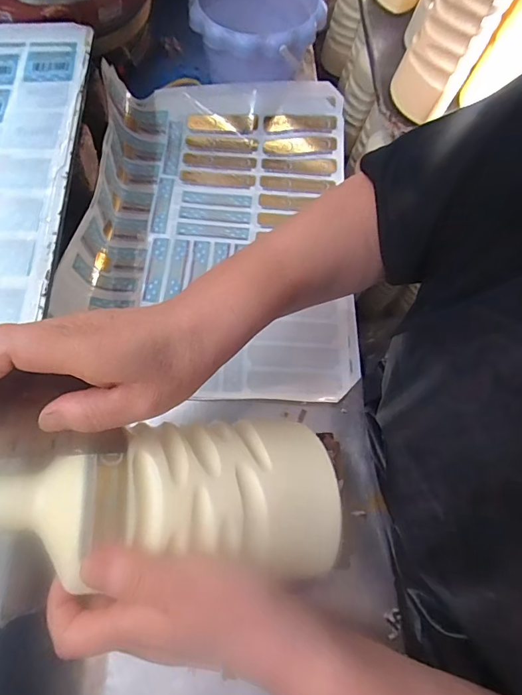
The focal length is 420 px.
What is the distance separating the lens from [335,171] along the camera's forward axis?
543 mm

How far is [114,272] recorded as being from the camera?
459 millimetres

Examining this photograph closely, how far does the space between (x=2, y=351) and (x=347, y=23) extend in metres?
1.068

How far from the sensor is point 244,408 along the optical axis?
0.418 metres

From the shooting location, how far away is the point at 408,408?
0.965 ft

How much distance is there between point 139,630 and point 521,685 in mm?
225

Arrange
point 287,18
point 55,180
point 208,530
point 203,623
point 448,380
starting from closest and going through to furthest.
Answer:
point 203,623 → point 208,530 → point 448,380 → point 55,180 → point 287,18

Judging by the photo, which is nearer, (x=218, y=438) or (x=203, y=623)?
(x=203, y=623)

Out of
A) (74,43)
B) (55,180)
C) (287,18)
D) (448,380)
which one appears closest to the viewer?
(448,380)

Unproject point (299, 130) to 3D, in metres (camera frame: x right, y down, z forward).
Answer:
(0.046, -0.276, 0.543)

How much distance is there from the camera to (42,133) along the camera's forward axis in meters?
0.363

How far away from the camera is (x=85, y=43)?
404 millimetres

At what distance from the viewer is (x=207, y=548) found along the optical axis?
0.773 ft

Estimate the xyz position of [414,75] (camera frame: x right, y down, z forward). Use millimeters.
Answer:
(183, -329, 529)

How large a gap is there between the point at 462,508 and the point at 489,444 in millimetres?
46

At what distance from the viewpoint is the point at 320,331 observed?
46.0 cm

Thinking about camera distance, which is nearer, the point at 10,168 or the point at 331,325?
the point at 10,168

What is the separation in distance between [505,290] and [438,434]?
9.5cm

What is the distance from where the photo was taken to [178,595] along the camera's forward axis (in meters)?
0.214

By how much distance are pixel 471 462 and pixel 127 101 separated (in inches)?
22.60

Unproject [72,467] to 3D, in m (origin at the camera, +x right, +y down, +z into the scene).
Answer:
(-0.108, 0.068, 0.232)

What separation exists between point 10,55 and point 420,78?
45.4 centimetres
